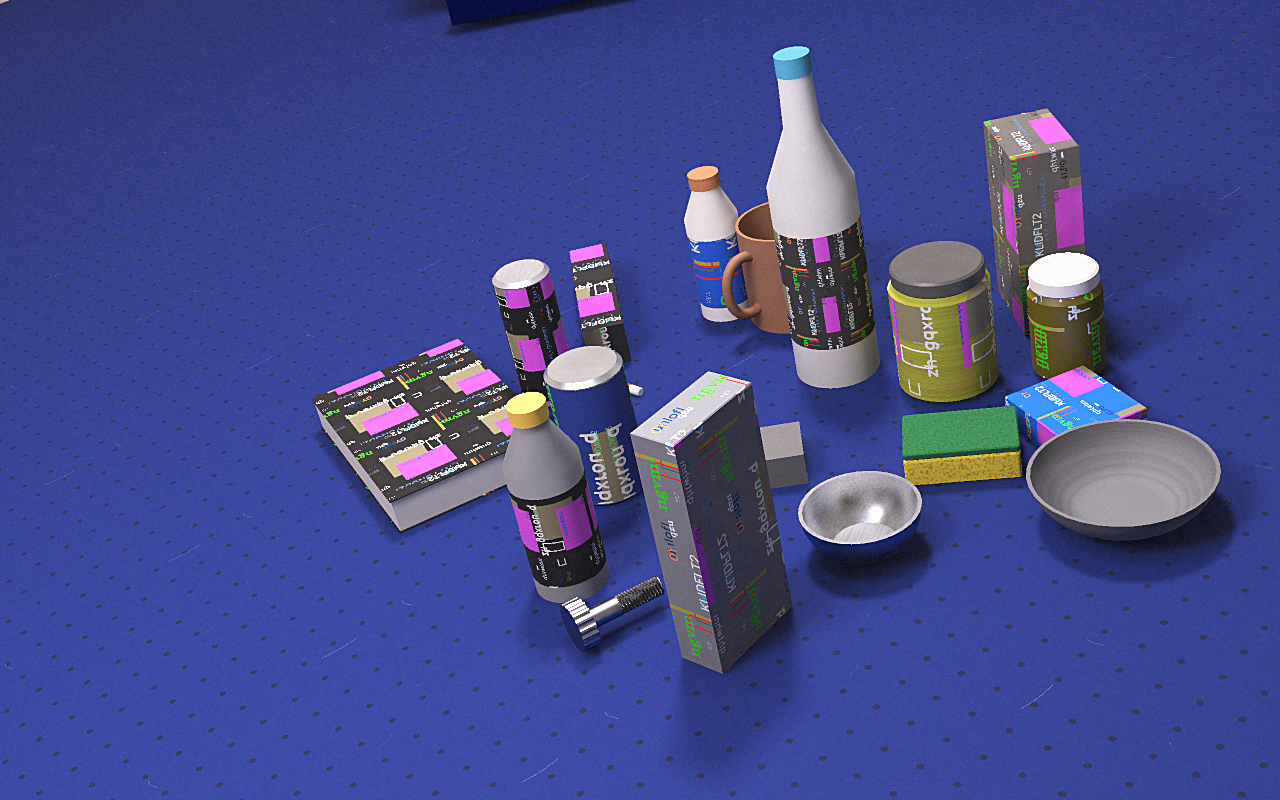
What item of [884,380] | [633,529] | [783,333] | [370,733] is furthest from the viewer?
[783,333]

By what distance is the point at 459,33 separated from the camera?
2.571 metres

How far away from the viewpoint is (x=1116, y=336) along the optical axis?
1431 mm

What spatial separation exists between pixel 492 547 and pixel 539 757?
26.3cm

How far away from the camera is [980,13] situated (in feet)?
7.194

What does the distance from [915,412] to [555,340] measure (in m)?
0.334

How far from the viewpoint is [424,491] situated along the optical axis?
1.381m

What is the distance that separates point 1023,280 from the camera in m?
1.431

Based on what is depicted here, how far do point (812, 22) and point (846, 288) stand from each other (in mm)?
997

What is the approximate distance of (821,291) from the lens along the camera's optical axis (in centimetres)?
139.8

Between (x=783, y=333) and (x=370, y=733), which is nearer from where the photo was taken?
(x=370, y=733)

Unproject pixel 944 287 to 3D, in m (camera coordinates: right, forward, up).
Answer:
(0.250, 1.330, 0.092)

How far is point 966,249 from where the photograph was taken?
53.92 inches

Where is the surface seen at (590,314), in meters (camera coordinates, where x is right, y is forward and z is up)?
(-0.048, 1.566, 0.083)

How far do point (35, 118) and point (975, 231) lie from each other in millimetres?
1662

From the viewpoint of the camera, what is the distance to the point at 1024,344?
4.756 feet

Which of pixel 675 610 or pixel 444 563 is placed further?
pixel 444 563
